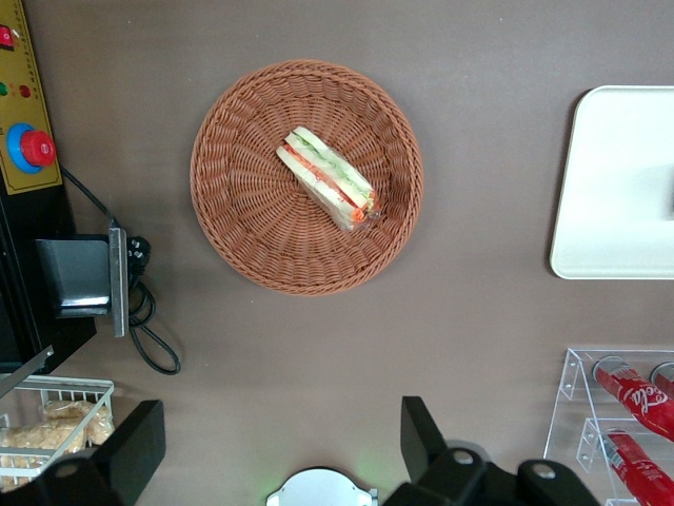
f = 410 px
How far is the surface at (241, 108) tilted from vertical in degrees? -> 31°.
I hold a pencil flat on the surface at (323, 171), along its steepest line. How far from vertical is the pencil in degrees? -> 45°.
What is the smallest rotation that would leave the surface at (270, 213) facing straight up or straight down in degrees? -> 1°.
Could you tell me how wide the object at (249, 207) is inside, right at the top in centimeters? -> 27.2 cm.
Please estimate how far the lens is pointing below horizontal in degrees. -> 73°.
